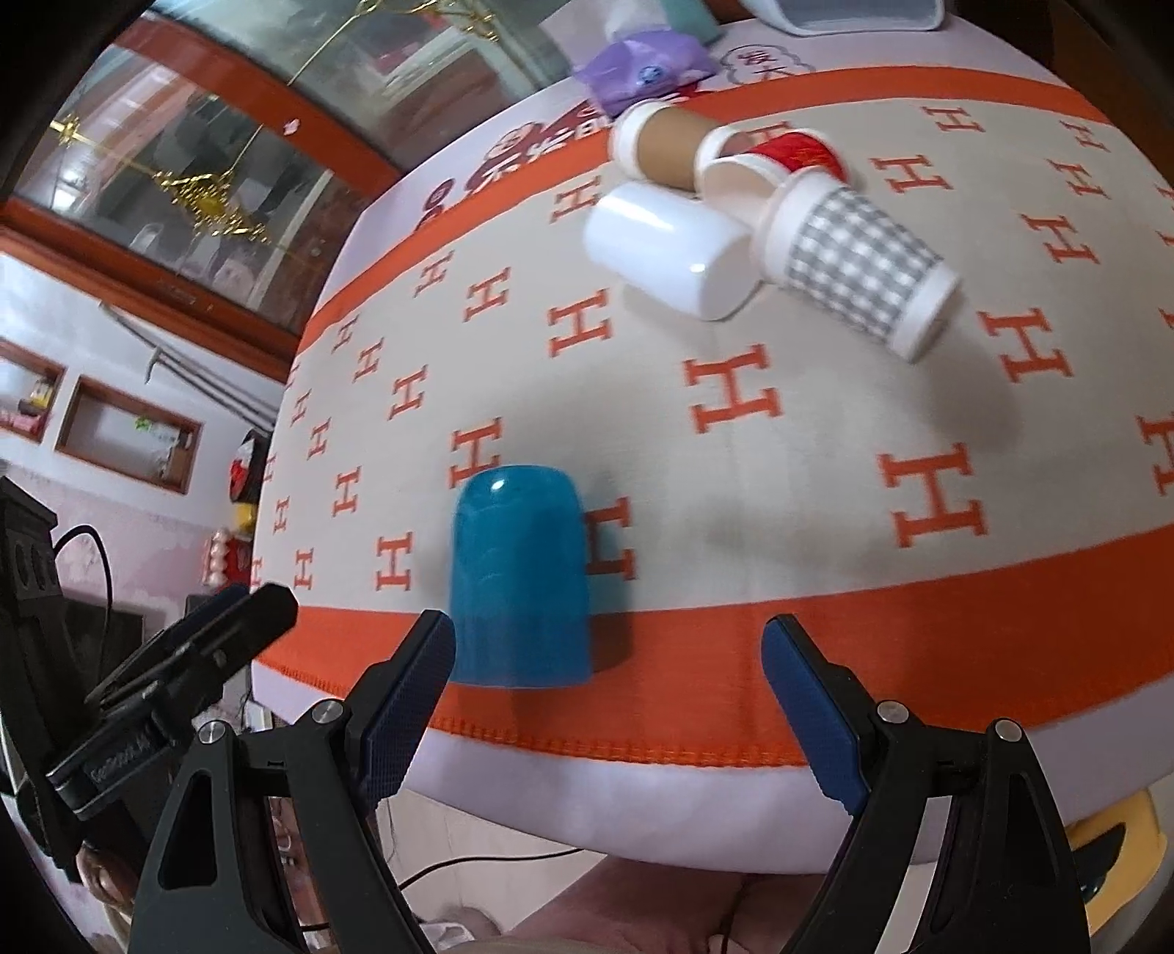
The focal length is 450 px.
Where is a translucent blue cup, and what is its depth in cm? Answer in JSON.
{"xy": [519, 534], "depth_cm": 20.7}
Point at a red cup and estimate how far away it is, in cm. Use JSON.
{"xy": [797, 150], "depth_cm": 17.4}
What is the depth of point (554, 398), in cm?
28.3
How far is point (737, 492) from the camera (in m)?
0.21
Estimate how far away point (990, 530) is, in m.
0.15
